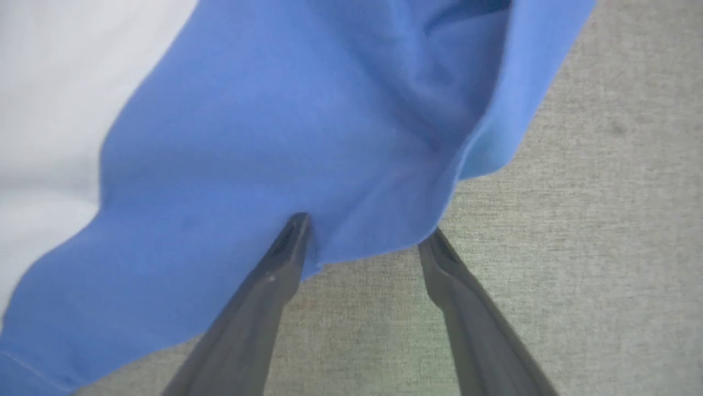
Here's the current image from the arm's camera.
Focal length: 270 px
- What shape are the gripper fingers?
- They are long and narrow, tapering toward the tips.
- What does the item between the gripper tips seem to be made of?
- Thin, soft fabric
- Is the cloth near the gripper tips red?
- No, it's blue.
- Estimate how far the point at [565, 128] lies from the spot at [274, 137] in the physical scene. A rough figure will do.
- 0.10 m.
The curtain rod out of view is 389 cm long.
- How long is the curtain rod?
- 389 cm
